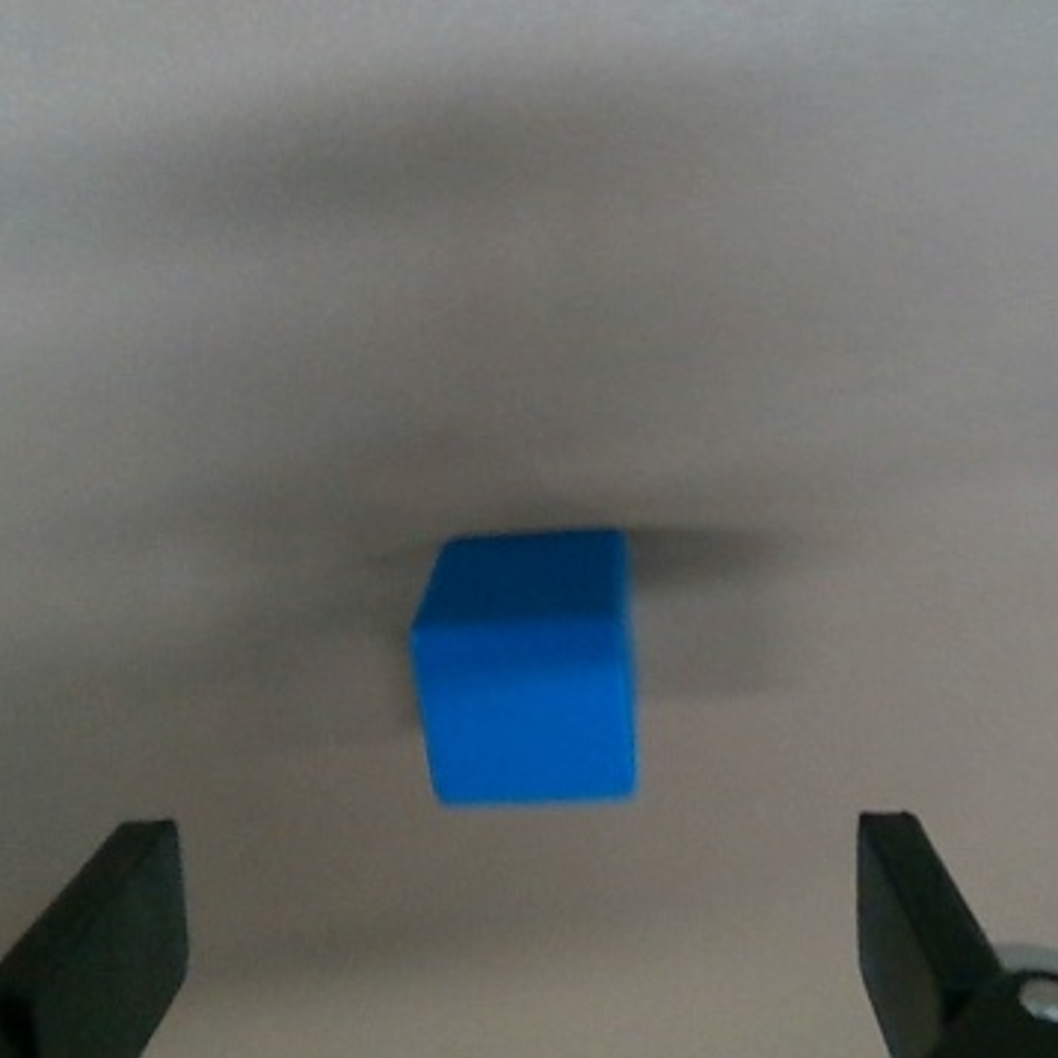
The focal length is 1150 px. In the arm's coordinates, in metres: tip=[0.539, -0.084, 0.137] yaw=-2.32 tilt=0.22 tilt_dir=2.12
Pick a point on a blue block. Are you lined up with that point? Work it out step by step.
Blue block: pixel (520, 632)
Where the gripper would land: (583, 468)
Offset right in the picture ≈ -0.012 m
Offset up in the picture ≈ -0.022 m
Picture right, in the arm's axes = (cos(yaw), sin(yaw)) = (cos(-2.32), sin(-2.32)) = (-0.681, -0.732)
Picture up, in the arm's axes = (-sin(yaw), cos(yaw)) = (0.732, -0.681)
Move = offset right × picture right + offset up × picture up = -0.012 × (-0.681, -0.732) + (-0.022) × (0.732, -0.681) = (-0.008, 0.024) m
New position = tip + move = (0.539, -0.084) + (-0.008, 0.024) = (0.531, -0.060) m
Length of the move = √((-0.008)² + 0.024²) = 0.025 m
Lined up (within 0.02 m)? 0.025 ≥ 0.02, so no
